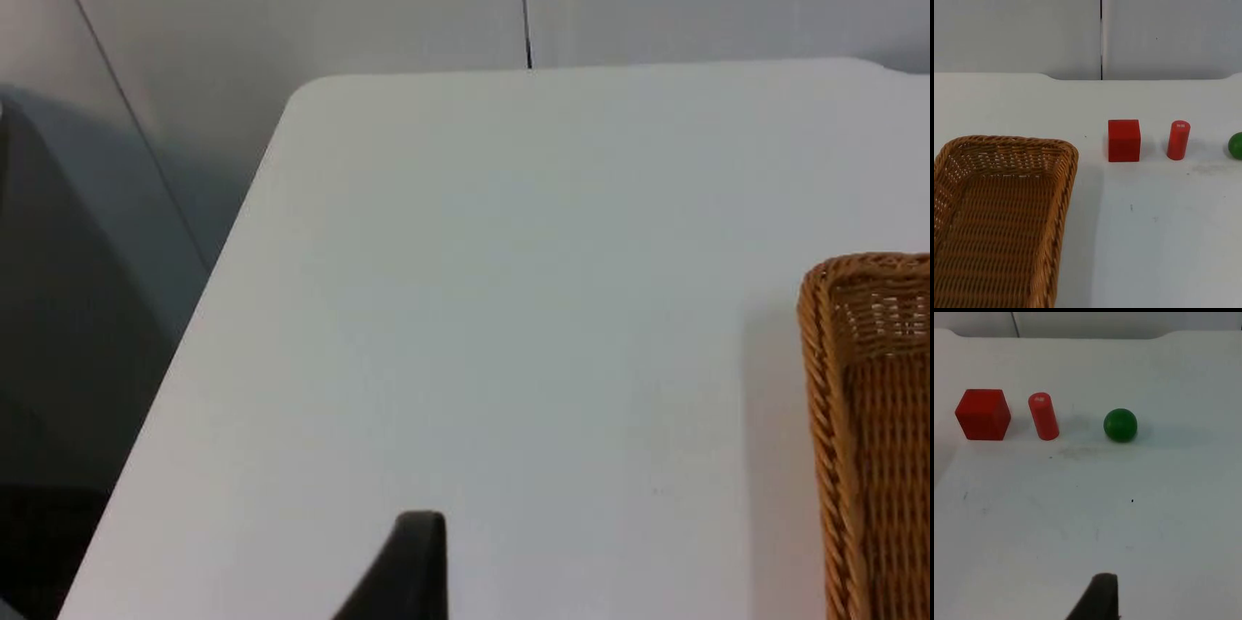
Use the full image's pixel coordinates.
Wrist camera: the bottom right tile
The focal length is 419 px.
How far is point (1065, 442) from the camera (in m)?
0.569
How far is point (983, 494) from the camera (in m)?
0.515
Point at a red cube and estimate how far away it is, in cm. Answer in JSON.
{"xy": [981, 413], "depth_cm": 54.1}
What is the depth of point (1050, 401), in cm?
53.6
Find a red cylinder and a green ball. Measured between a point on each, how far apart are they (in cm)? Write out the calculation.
Red cylinder: at (1043, 416), depth ≈ 54.1 cm
Green ball: at (1120, 424), depth ≈ 54.0 cm
Offset in the image plane ≈ 10.0 cm
Depth offset = 54.1 - 54.0 = 0.1 cm
Total distance = √(offset in the image plane² + depth offset²) = √(10.0² + 0.1²) = 10.0 cm
